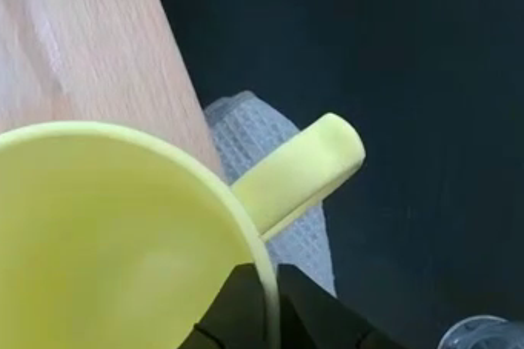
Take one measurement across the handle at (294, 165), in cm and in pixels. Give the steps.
True size ≈ 1.5 cm
Edges: (280, 146), (320, 200)
Size in pixels = √((320 - 280)² + (200 - 146)²) = 67 px
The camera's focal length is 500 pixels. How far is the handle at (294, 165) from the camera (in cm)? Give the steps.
Depth = focal length × true size / size in pixels = 500 × 1.5 / 67 = 11.2 cm
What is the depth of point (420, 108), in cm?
34.1
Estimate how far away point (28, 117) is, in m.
0.210
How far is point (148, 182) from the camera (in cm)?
11.9
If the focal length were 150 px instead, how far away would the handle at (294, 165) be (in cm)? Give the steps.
Depth = focal length × true size / size in pixels = 150 × 1.5 / 67 = 3.4 cm
